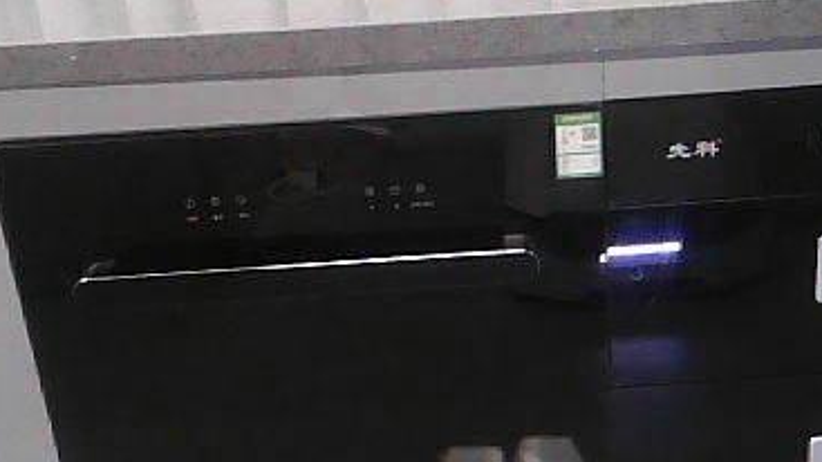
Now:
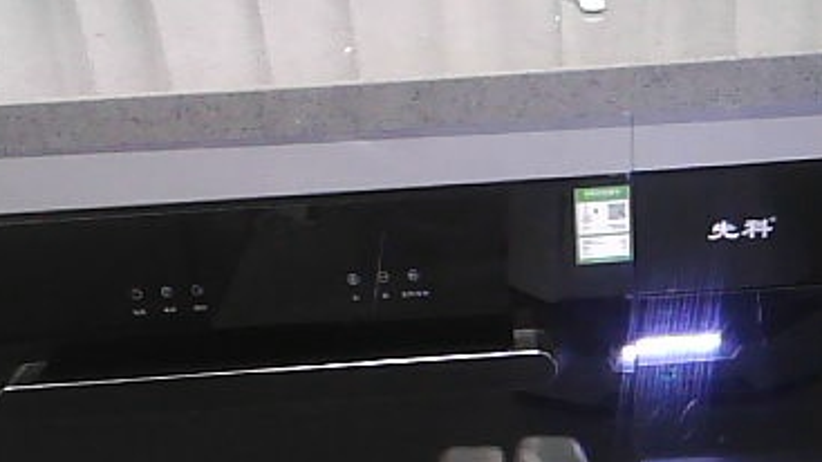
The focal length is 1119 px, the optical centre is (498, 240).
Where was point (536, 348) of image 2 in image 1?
[522, 248]
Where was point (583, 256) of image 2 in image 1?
[562, 172]
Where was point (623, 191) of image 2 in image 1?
[595, 117]
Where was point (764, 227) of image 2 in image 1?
[712, 148]
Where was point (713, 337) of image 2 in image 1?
[674, 243]
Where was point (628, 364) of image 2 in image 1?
[601, 266]
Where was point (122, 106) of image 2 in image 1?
[181, 43]
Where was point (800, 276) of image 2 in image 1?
[744, 190]
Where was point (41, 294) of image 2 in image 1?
[111, 203]
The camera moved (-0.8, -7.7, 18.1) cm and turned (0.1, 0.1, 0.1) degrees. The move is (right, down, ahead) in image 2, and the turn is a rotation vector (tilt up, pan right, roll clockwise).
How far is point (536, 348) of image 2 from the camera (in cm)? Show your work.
Same point in image 1: (522, 248)
Lens distortion: small
Without the rotation = (522, 248) rotated by (-0.1, -0.1, -0.1) degrees = (520, 250)
Shift in y = 250 - 348 = -98 px
Pixels from centre = 250 - 240 = 10 px
Depth = (focal length × move down - pixels from centre × move ahead) / shift = (1119 × (-7.7) - 10 × 18.1) / (-98) = (-8616.3 - 181) / (-98) = -8797.3 / (-98) = 89.8 cm
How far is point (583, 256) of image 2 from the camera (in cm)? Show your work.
Same point in image 1: (562, 172)
Lens distortion: small
Without the rotation = (562, 172) rotated by (-0.1, -0.1, -0.1) degrees = (560, 174)
Shift in y = 174 - 256 = -82 px
Pixels from centre = 174 - 240 = -66 px
Depth = (focal length × move down - pixels from centre × move ahead) / shift = (1119 × (-7.7) - (-66) × 18.1) / (-82) = (-8616.3 - (-1194.6)) / (-82) = -7421.7 / (-82) = 90.5 cm
